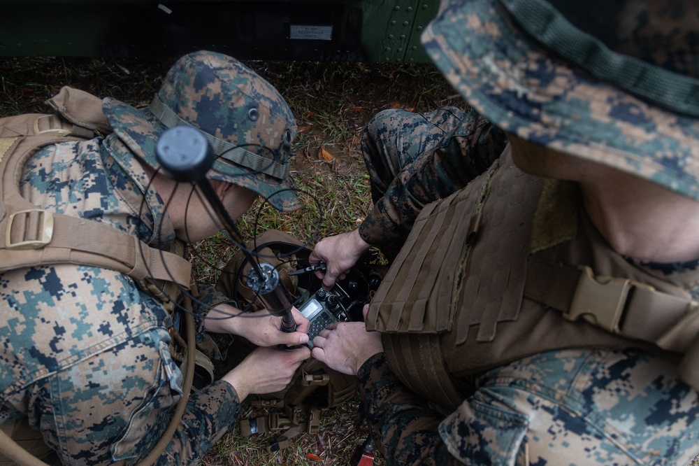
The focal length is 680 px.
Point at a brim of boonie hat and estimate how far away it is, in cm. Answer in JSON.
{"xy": [147, 142], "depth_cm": 97.2}
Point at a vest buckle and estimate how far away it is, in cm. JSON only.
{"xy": [601, 299], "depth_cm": 76.2}
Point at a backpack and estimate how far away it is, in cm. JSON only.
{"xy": [310, 372], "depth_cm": 132.4}
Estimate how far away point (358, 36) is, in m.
1.542
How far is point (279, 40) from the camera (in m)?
1.509
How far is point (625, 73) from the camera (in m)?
0.641
